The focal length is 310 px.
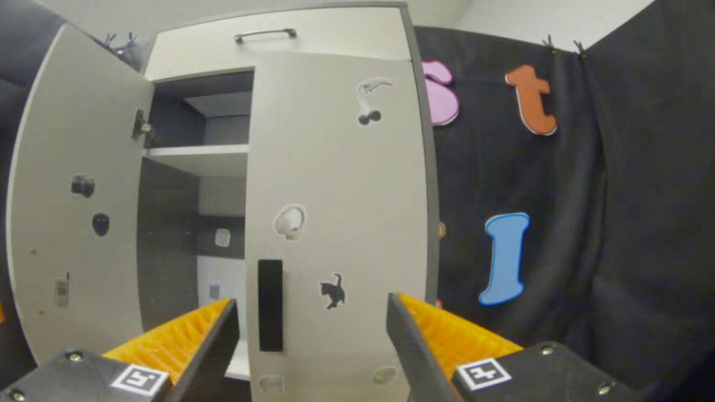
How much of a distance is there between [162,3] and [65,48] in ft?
7.080

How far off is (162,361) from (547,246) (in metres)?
0.981

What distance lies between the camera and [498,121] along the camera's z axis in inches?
31.82

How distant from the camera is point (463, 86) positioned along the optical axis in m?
0.812

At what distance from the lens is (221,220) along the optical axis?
700mm

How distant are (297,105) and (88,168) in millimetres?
322

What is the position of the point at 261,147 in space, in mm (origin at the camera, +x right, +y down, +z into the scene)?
(-135, -85, 408)

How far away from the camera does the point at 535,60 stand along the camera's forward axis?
0.832 meters

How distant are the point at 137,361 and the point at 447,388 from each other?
4.32 inches

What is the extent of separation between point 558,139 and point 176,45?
1.069m

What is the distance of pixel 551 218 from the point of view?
806mm

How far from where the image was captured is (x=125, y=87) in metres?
0.345

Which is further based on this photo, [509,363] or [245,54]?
[245,54]

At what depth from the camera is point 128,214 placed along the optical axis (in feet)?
1.283

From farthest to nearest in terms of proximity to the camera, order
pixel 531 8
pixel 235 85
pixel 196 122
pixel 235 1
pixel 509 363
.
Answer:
1. pixel 235 1
2. pixel 531 8
3. pixel 196 122
4. pixel 235 85
5. pixel 509 363

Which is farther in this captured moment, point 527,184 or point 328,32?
point 527,184

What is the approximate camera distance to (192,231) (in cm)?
65.1

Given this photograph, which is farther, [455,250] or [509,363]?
[455,250]

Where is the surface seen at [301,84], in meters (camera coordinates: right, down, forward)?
(-0.080, -0.198, 0.418)

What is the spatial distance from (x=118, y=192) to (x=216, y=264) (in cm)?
38.8

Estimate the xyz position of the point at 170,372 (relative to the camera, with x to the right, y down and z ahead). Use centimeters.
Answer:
(-6.2, 7.2, 7.8)

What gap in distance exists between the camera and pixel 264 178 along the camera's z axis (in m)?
0.406

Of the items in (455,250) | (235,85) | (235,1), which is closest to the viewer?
(235,85)
